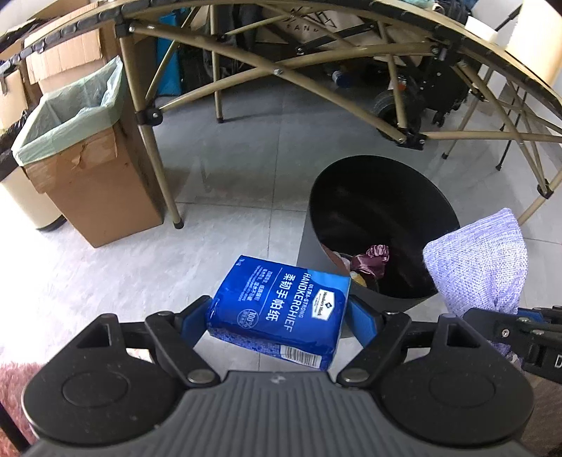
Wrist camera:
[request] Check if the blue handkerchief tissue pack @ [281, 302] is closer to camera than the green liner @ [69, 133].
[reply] Yes
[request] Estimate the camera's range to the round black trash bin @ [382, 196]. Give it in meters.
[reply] Approximately 0.413 meters
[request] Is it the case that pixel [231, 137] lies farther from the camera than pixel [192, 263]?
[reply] Yes
